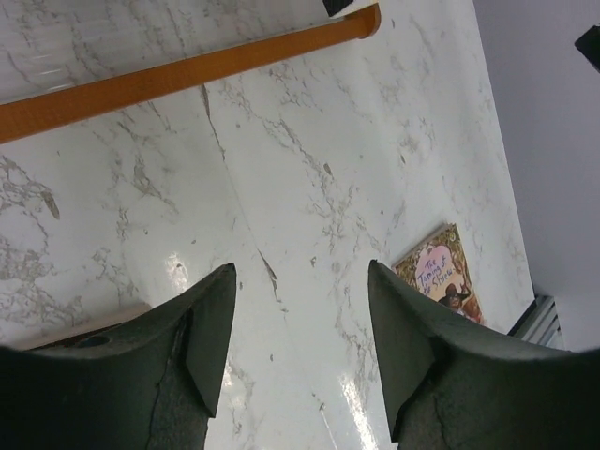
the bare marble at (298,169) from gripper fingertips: 0.24m
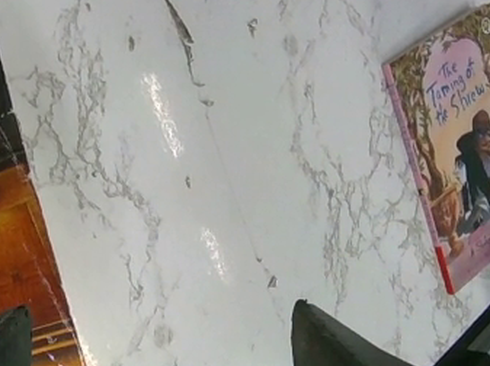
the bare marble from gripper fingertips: 0.21m
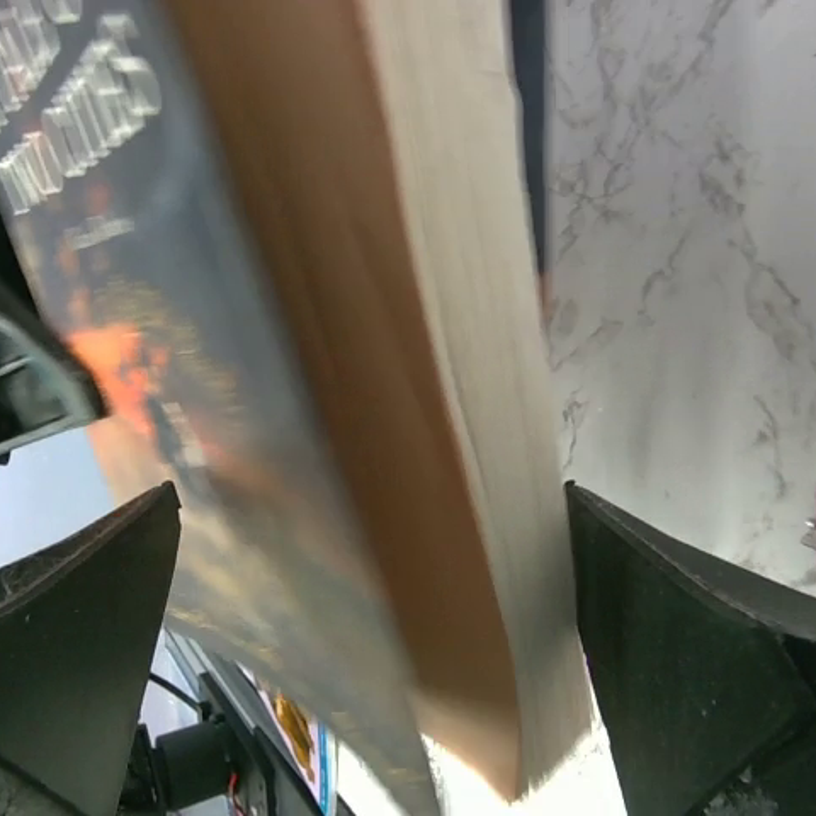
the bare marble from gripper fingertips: 0.12m
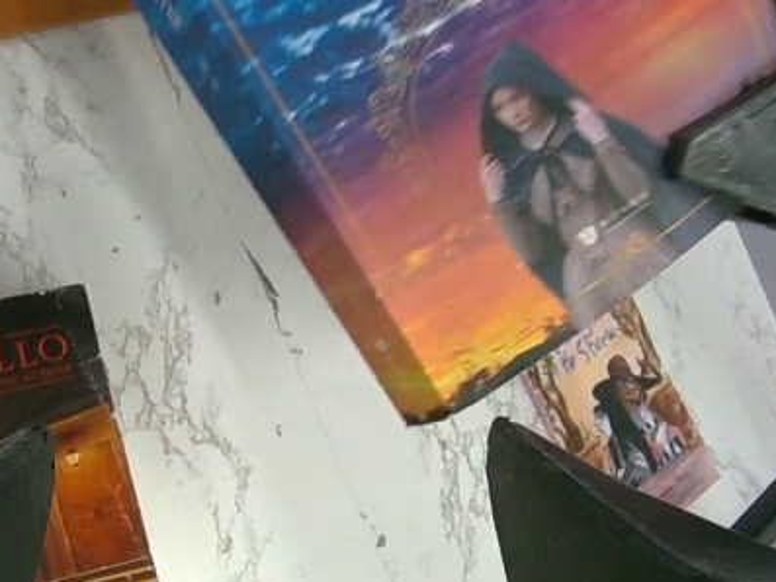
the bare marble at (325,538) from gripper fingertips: 0.28m
